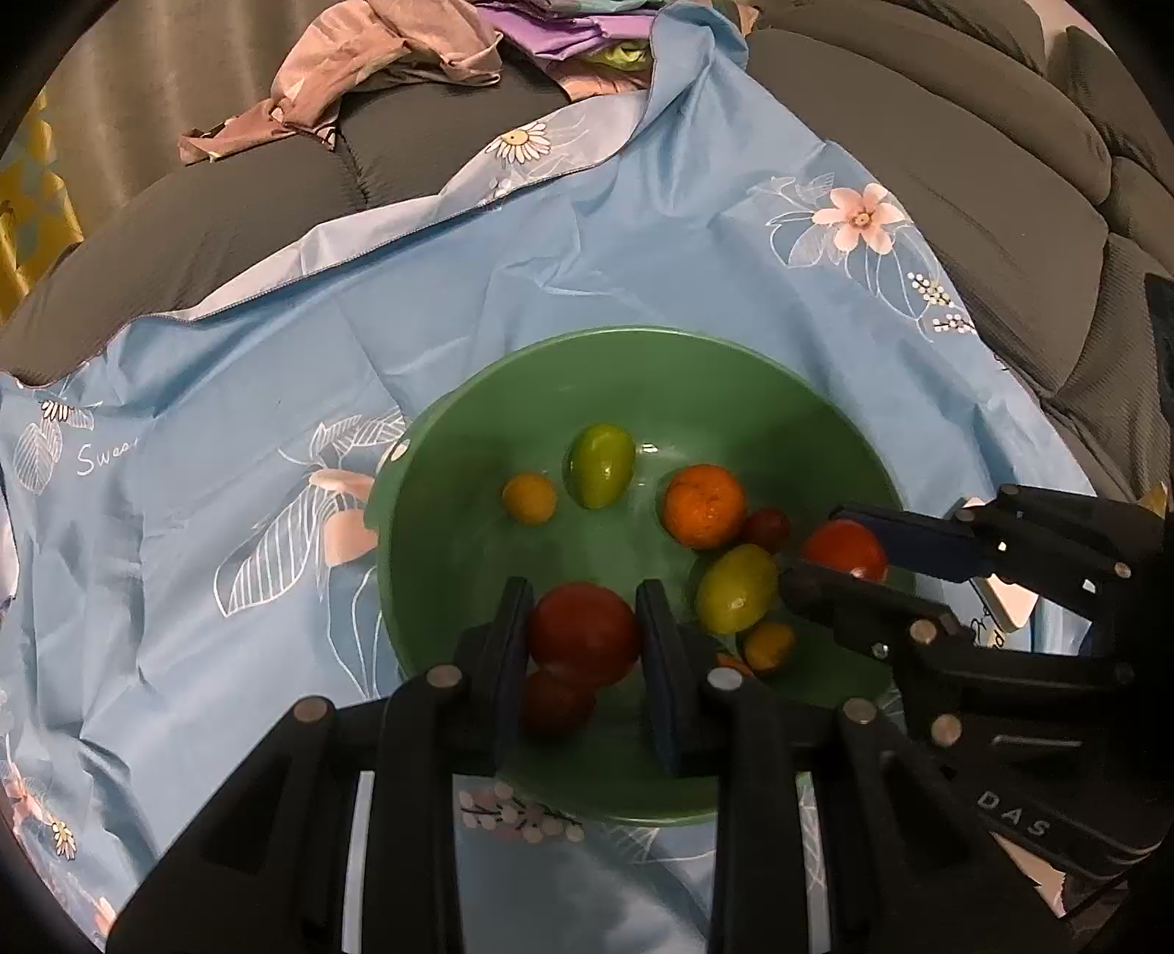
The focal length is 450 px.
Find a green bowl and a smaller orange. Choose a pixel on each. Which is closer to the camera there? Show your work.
Green bowl: at (695, 398), depth ~ 22.6 cm
Smaller orange: at (703, 511), depth ~ 20.3 cm
Compare the depths: 20.3 < 22.6
Closer to the camera: smaller orange
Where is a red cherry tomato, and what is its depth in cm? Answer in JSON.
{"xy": [585, 637], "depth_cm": 9.8}
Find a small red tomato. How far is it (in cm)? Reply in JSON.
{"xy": [841, 544], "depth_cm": 11.9}
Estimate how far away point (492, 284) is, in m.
0.30
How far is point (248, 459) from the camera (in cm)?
25.4
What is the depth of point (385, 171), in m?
0.35
